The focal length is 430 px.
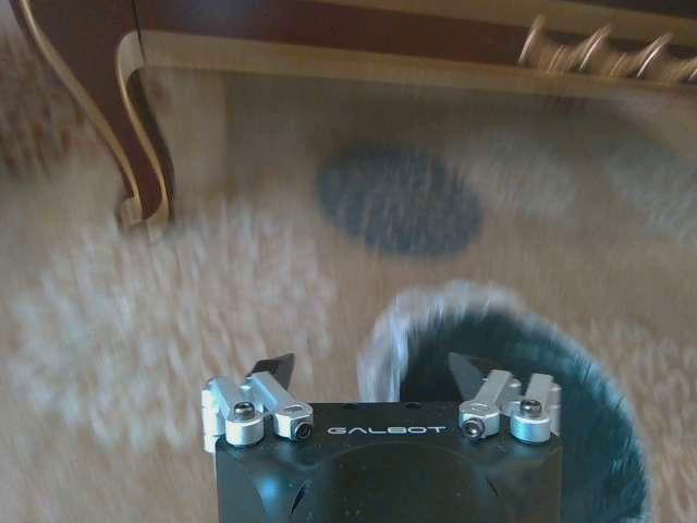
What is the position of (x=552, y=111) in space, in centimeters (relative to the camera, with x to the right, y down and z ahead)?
(64.5, -49.7, 136.1)

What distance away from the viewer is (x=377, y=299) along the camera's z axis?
30.03 inches

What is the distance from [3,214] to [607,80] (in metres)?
1.042

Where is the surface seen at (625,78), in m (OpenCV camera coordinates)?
(0.425, -0.291, 0.658)

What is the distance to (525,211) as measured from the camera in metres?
1.032

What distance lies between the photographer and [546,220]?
3.356 feet

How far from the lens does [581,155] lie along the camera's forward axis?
1.254m

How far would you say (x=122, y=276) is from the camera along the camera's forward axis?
0.697 metres

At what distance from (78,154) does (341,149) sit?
1.799ft

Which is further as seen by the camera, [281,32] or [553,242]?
[553,242]

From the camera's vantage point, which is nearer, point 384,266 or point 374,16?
point 374,16

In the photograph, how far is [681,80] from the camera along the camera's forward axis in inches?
26.90

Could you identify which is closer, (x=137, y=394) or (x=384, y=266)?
(x=137, y=394)

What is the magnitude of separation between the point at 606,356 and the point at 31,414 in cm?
89.5

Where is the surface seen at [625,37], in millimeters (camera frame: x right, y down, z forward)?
(393, -329, 608)

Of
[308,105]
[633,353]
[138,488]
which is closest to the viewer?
[138,488]

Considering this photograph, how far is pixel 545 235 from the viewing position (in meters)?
0.978

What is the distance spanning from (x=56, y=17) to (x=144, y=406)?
0.466 meters

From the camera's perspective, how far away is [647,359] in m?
0.779

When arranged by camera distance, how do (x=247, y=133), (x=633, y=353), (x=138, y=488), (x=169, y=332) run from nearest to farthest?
(x=138, y=488), (x=169, y=332), (x=633, y=353), (x=247, y=133)

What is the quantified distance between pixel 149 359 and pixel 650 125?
1.740 meters

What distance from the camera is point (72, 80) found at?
0.495 meters

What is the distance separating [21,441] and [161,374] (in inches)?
6.66
